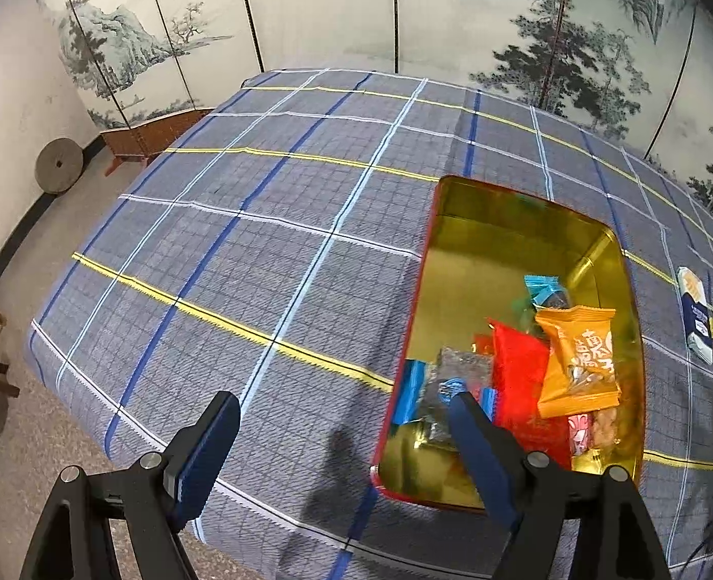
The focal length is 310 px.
- Distance of the spot at pixel 178,307 from the lens? (Unit: inches)
= 9.6
- how far apart the spot at pixel 581,368 and the spot at pixel 173,156
(Unit: inches)
= 21.0
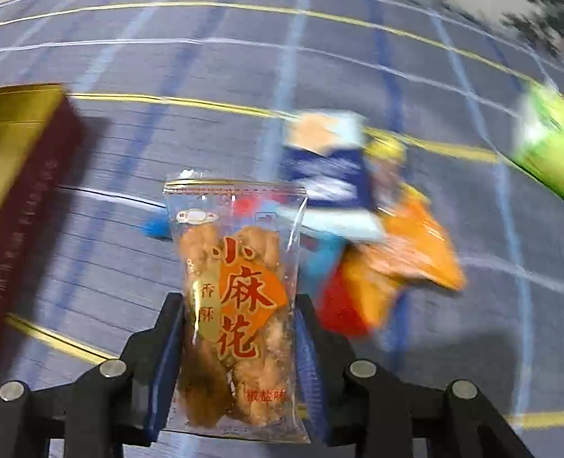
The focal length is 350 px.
- Distance of the spot at pixel 181,44 from the lens? (Unit: inches)
= 13.3
- how far apart the spot at pixel 410,295 and the spot at pixel 26,80
(Unit: inches)
= 18.0
